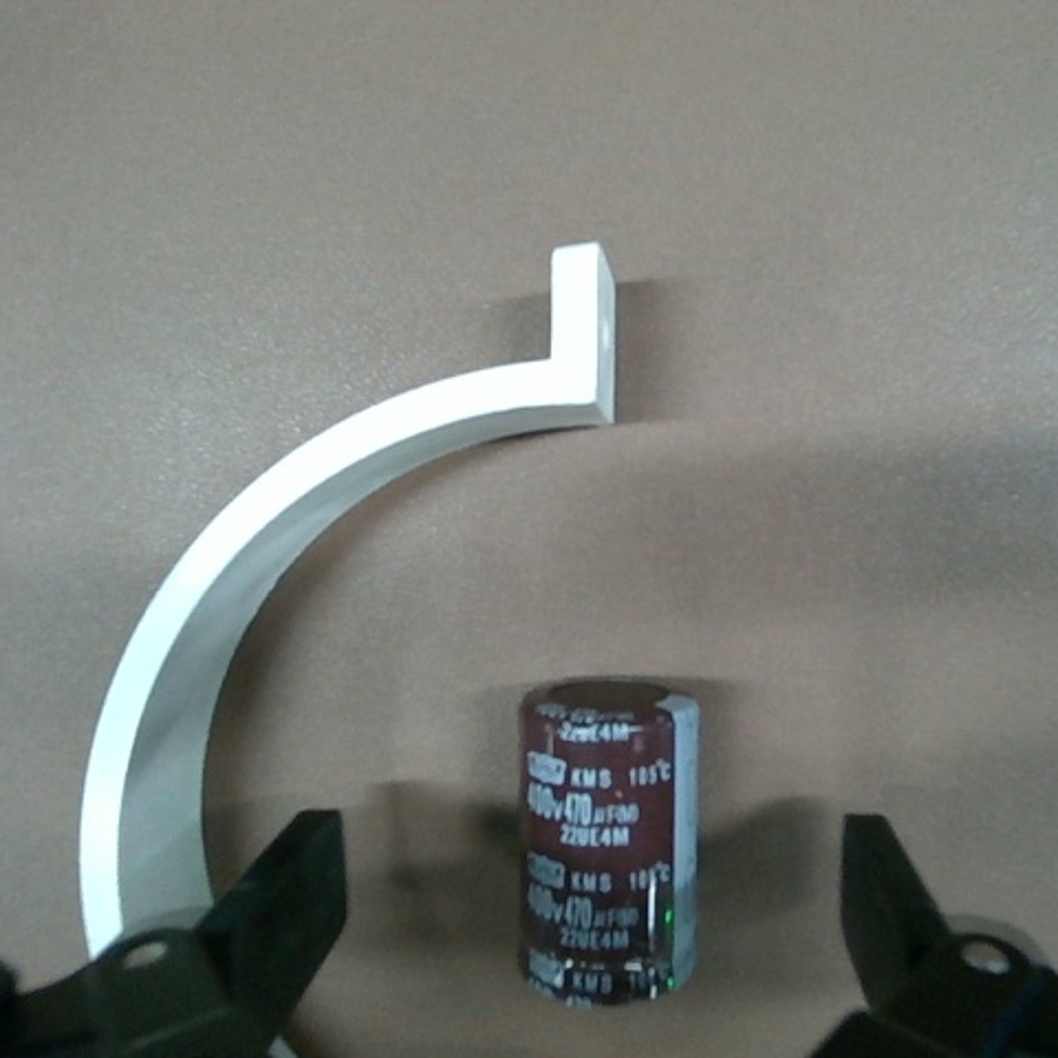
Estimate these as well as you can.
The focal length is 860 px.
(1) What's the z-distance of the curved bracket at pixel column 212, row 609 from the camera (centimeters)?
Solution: About 14.0 centimeters.
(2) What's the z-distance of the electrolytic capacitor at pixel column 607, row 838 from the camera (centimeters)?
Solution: About 13.1 centimeters.
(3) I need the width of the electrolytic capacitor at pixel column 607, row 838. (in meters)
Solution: I'd put it at 0.027 meters.
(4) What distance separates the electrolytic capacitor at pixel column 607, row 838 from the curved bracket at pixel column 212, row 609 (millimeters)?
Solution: About 74 millimeters apart.
